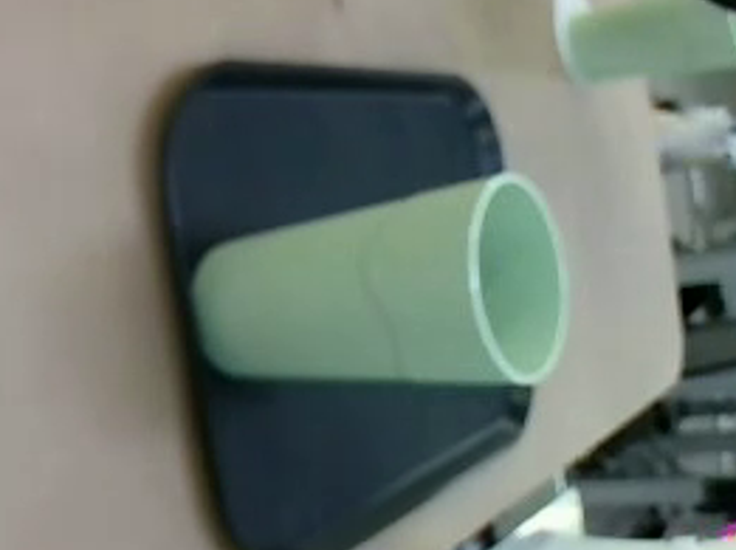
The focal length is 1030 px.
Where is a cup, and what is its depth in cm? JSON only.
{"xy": [441, 286], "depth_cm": 38.9}
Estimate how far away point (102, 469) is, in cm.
42.0
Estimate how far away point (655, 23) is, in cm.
84.6
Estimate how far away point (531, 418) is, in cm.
77.8
